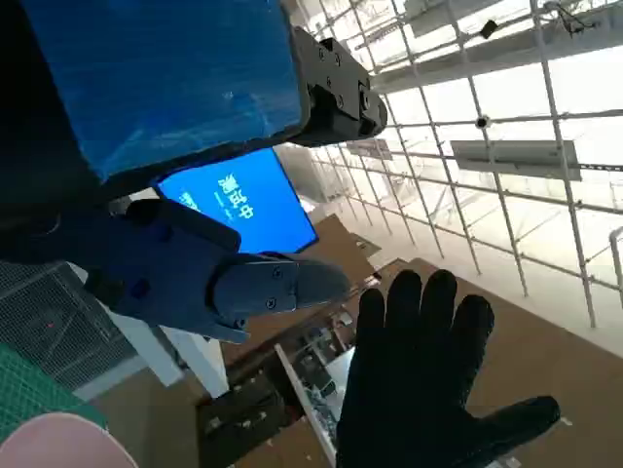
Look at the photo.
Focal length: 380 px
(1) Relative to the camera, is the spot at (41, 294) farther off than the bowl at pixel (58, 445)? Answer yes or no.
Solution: Yes
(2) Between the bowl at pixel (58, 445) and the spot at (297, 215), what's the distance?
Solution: About 0.99 m
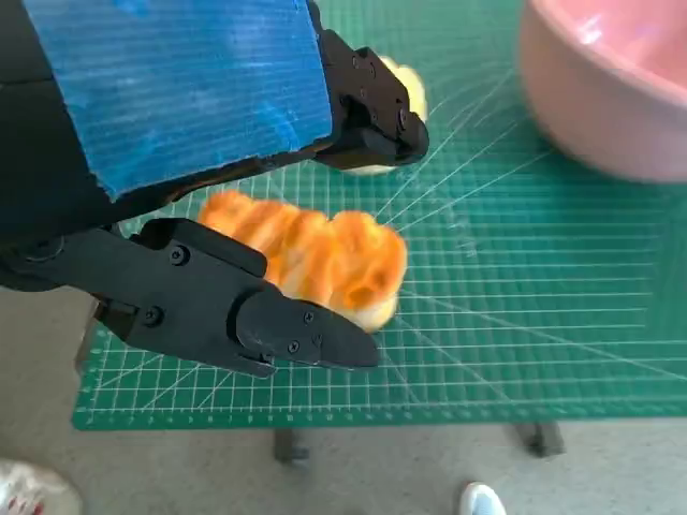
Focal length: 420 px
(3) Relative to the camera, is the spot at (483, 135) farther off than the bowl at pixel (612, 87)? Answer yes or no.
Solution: Yes
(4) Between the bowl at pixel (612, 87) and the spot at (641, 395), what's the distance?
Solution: About 0.16 m
